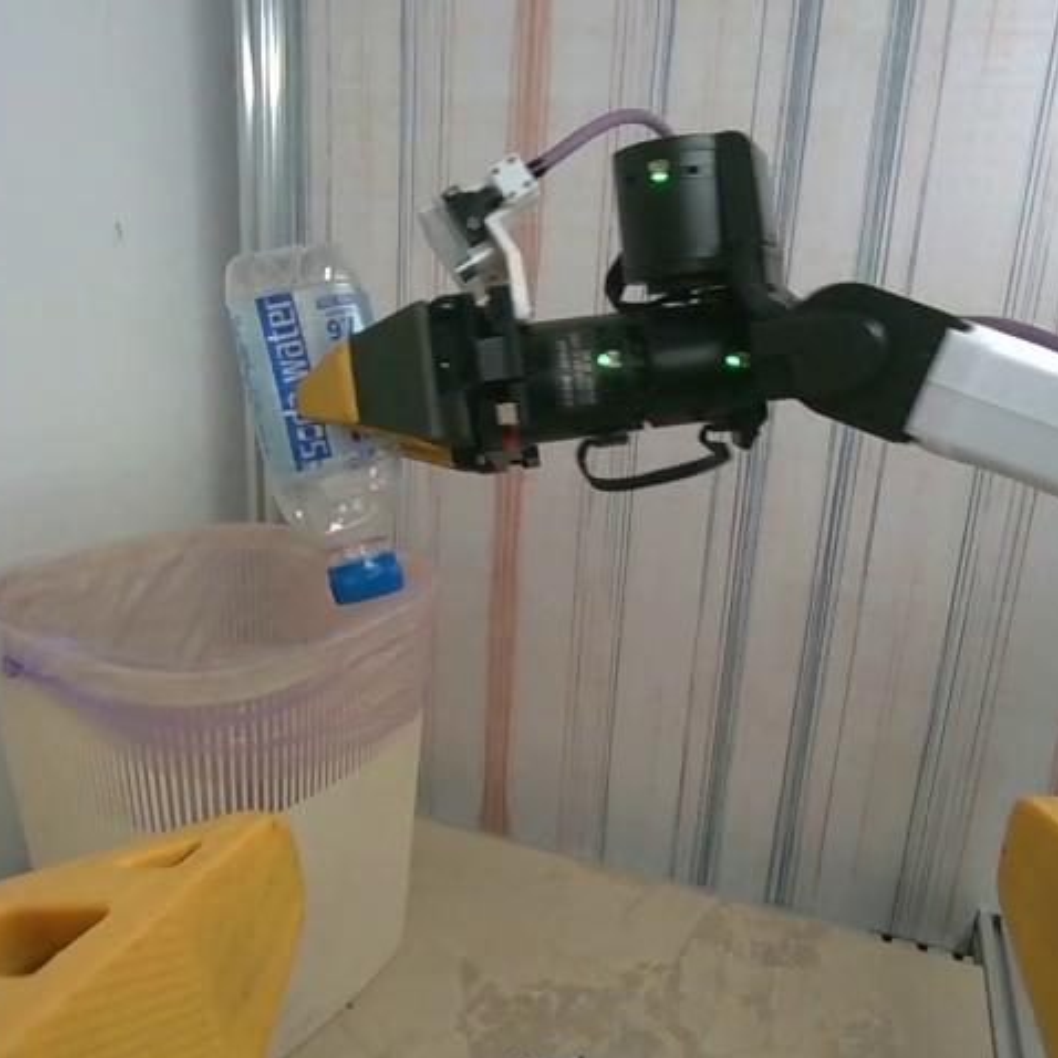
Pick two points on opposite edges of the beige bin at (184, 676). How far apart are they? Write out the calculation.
Actual span ~ 24.8 cm
Opposite edges: (9, 766), (413, 804)
Span in pixels = sqrt((413 - 9)**2 + (804 - 766)**2) = 406 px
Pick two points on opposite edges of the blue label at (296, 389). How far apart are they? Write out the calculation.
Actual span ~ 7.7 cm
Opposite edges: (274, 294), (314, 464)
Span in pixels = sqrt((314 - 274)**2 + (464 - 294)**2) = 175 px
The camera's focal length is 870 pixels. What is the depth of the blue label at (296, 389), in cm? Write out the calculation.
Distance = focal length * actual span / span in pixels = 870 * 7.7 / 175 = 38.3 cm
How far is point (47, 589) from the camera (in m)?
0.582
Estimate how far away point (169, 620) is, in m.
0.671
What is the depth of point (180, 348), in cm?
81.5
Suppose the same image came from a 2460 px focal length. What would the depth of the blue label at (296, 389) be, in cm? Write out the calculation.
Distance = focal length * actual span / span in pixels = 2460 * 7.7 / 175 = 108.2 cm
